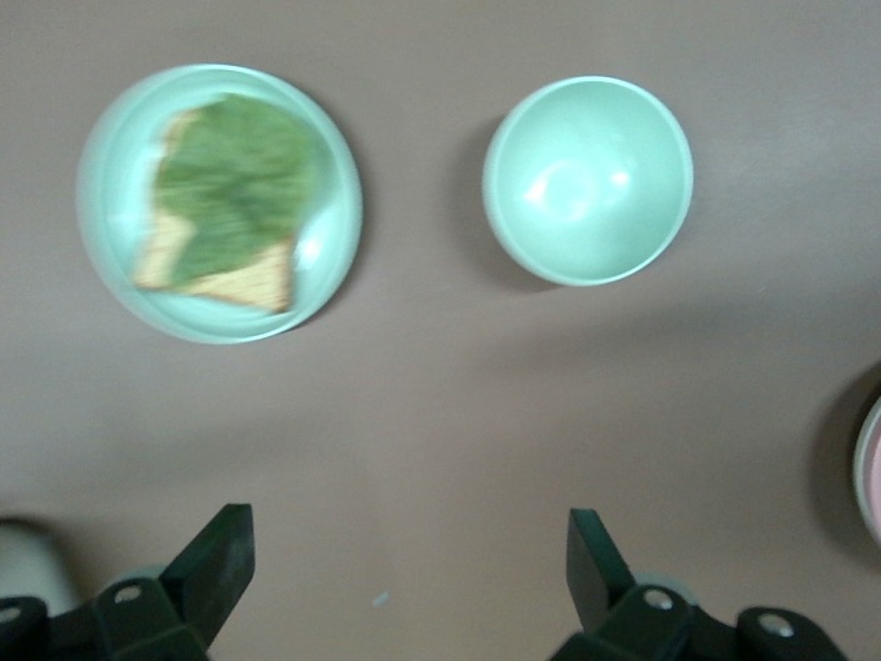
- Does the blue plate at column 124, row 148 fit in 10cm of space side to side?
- No
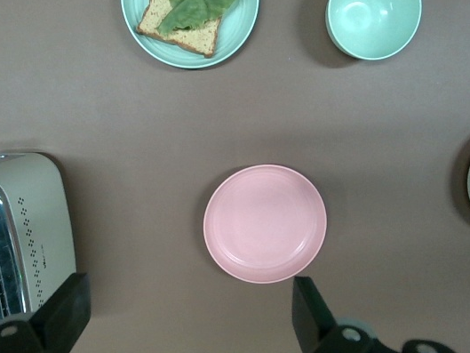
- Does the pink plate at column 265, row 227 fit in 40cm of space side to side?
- Yes
